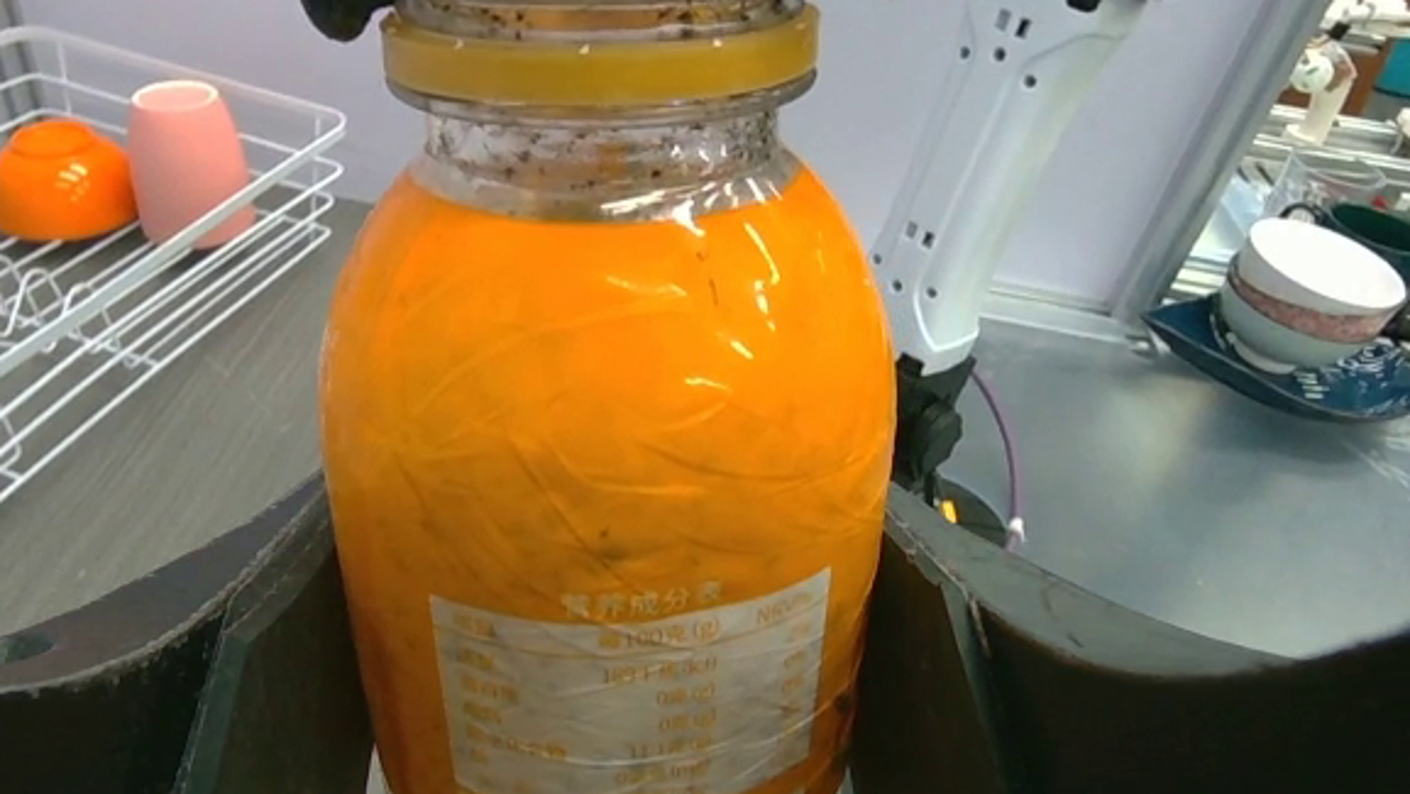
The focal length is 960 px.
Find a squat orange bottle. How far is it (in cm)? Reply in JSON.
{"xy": [609, 389], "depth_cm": 7.9}
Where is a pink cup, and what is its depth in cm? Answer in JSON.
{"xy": [184, 150], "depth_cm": 67.6}
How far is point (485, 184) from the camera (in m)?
0.08
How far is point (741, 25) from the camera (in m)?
0.08
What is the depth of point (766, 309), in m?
0.08
